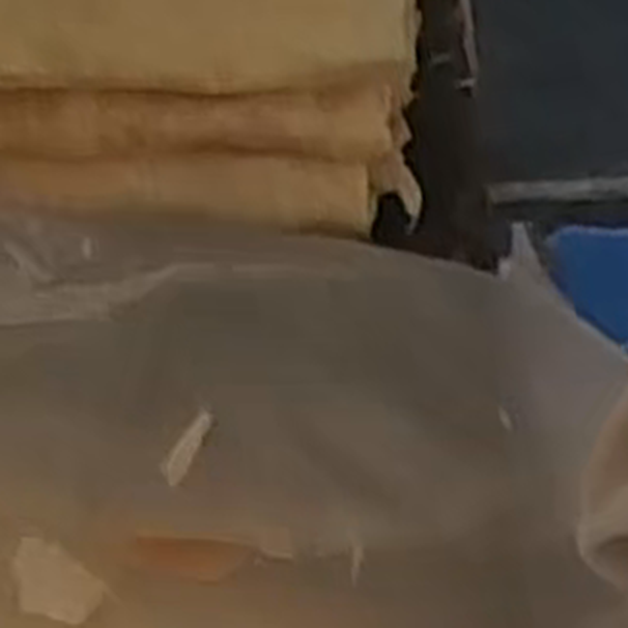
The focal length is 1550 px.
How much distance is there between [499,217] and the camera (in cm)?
169.5

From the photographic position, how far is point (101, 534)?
410 mm

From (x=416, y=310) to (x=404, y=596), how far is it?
100mm

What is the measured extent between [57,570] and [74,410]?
0.047 metres

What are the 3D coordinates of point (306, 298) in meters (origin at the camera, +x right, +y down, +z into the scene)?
(-0.002, -0.004, 0.457)

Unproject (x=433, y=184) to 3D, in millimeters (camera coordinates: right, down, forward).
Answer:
(131, -141, 1718)

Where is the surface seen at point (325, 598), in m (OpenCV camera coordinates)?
(0.003, 0.077, 0.415)

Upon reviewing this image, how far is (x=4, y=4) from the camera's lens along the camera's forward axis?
50.7 cm

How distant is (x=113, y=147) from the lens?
0.536m

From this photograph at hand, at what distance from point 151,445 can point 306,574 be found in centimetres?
5.5

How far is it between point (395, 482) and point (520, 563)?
4.2 cm

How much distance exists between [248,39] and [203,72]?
1.9cm

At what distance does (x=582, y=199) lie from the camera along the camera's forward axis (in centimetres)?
171.4

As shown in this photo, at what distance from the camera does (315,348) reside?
0.448 m

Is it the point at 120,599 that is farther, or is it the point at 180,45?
the point at 180,45

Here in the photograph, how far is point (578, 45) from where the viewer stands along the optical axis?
5.968 ft

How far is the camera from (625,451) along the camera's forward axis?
355 millimetres

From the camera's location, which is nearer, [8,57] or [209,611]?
[209,611]

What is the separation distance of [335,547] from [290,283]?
0.268 ft

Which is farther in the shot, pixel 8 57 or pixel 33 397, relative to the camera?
pixel 8 57

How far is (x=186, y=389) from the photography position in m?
0.429
